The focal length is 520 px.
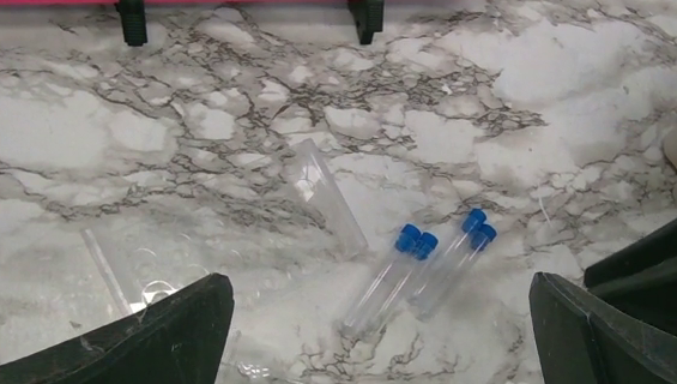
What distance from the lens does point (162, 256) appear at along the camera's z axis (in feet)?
1.031

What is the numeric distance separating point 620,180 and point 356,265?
247 millimetres

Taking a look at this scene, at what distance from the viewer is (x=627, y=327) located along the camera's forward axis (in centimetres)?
9.3

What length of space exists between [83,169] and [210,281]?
215 mm

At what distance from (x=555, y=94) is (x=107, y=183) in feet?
1.120

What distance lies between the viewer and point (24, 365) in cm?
8.8

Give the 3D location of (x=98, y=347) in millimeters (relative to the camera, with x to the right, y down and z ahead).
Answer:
(-41, 27, 95)

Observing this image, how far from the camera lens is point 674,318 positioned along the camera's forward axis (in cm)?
21.6

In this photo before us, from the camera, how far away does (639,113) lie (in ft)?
1.450

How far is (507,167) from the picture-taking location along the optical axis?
390 millimetres

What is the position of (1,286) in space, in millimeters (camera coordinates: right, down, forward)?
(-174, 50, 292)

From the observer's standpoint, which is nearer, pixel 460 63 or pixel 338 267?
pixel 338 267

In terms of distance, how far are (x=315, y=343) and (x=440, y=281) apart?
9.4 cm

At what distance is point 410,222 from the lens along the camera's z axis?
0.357m

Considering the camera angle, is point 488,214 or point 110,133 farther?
point 488,214

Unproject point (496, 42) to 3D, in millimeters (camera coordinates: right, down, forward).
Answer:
(131, -124, 423)

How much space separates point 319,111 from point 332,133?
1.8 centimetres

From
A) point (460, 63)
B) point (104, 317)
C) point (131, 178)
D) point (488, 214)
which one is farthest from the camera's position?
point (460, 63)

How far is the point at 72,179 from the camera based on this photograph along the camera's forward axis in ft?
1.036

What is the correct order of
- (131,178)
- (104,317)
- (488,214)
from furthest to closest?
(488,214)
(131,178)
(104,317)

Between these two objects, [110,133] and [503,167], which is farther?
[503,167]

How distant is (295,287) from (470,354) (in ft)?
0.417

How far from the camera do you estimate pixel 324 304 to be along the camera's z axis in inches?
12.88
